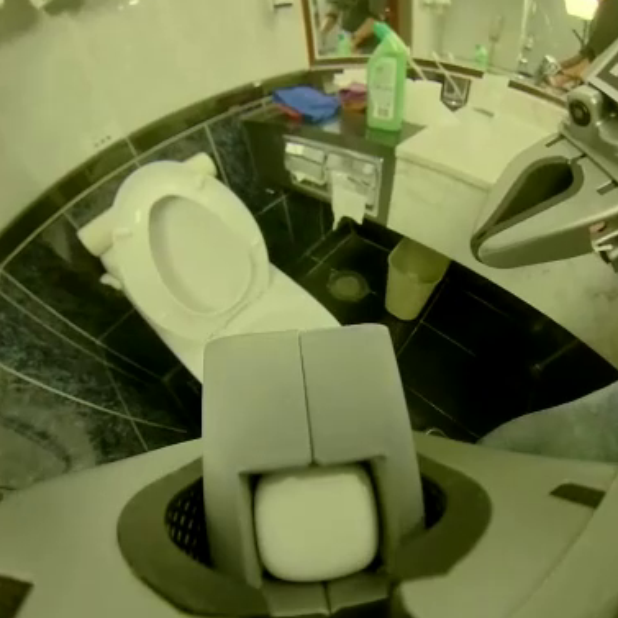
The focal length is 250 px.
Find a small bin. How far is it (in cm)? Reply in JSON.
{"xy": [415, 268], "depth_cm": 104.9}
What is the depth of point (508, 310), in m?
1.04
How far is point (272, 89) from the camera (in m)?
0.67
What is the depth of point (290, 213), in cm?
110.5
